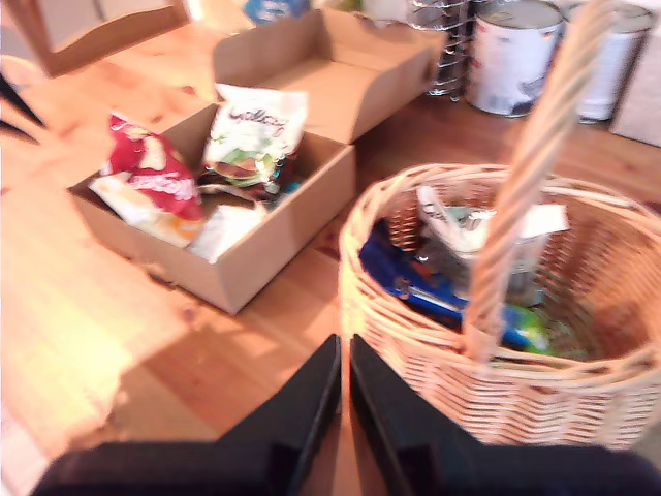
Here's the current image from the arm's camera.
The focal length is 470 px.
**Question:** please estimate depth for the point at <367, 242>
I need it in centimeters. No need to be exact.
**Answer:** 31

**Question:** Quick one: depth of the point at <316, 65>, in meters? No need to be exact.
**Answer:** 0.66

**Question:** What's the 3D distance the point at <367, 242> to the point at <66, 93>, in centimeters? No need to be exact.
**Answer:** 68

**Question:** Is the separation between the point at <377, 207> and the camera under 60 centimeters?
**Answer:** yes

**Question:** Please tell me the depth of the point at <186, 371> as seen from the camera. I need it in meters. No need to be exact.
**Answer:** 0.38

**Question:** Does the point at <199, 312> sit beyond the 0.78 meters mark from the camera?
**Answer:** no

